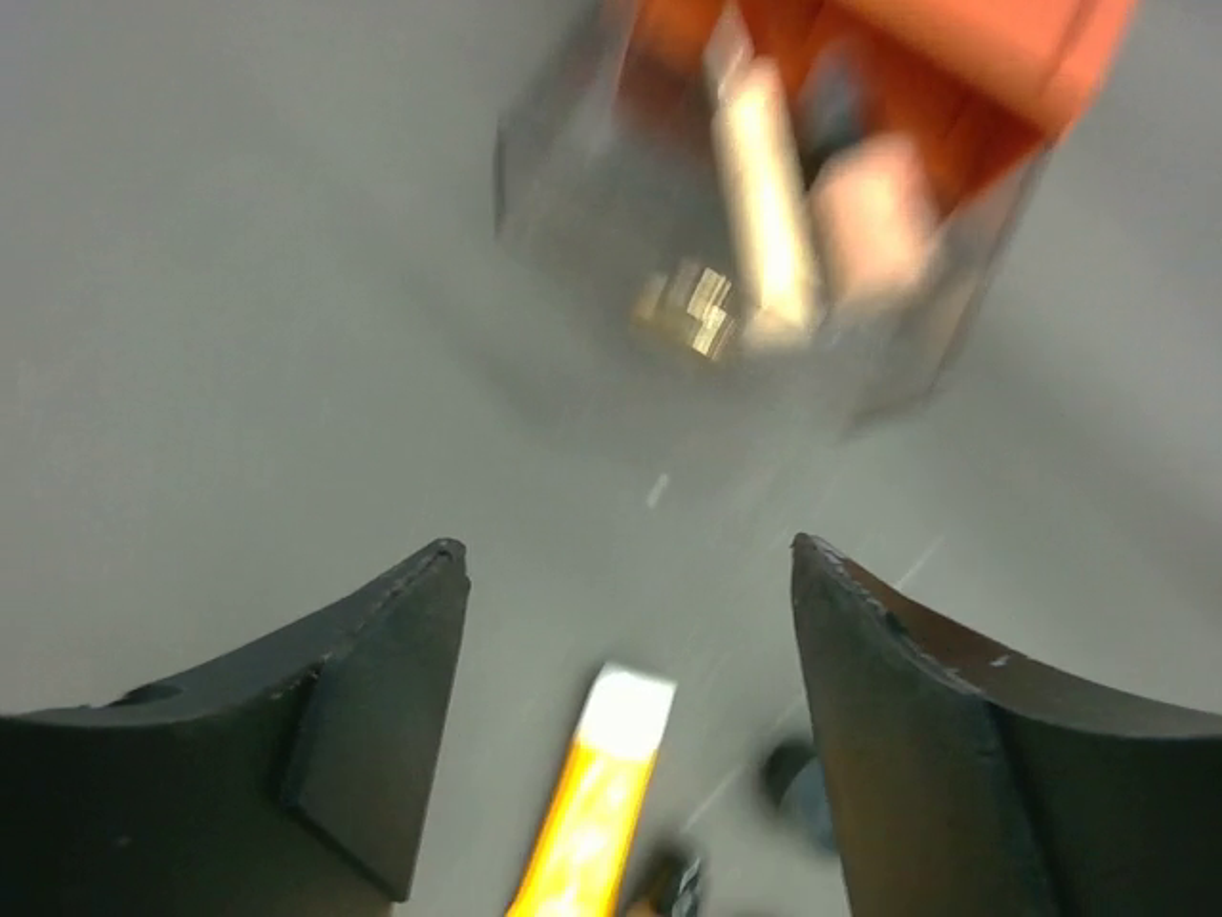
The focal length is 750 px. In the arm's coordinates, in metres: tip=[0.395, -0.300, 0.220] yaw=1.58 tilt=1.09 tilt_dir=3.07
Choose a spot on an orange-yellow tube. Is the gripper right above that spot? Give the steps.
Orange-yellow tube: pixel (575, 870)
Where the gripper would land: (568, 590)
Error right in the image ≈ 0.004 m
Error up in the image ≈ -0.115 m
Image right, in the arm's axes = (cos(yaw), sin(yaw)) = (cos(1.58), sin(1.58)) = (-0.009, 1.000)
Image up, in the arm's axes = (-sin(yaw), cos(yaw)) = (-1.000, -0.009)
Move = error right · image right + error up · image up = 0.004 · (-0.009, 1.000) + (-0.115) · (-1.000, -0.009) = (0.115, 0.005) m
Goal = tip + move = (0.395, -0.300) + (0.115, 0.005) = (0.510, -0.295) m
Distance to move = √(0.115² + 0.005²) = 0.115 m
Lined up (within 0.02 m)? 0.115 ≥ 0.02, so no
